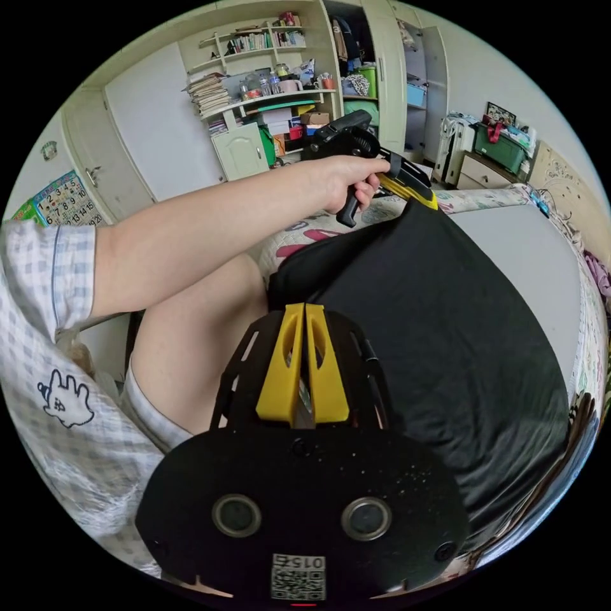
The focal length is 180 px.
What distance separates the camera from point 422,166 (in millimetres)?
1125

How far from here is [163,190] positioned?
1.489m

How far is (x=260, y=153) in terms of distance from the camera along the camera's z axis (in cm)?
123.3

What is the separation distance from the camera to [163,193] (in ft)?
4.954

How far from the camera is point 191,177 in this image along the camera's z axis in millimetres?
1522

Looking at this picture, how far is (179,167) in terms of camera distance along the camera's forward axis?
137.1 centimetres
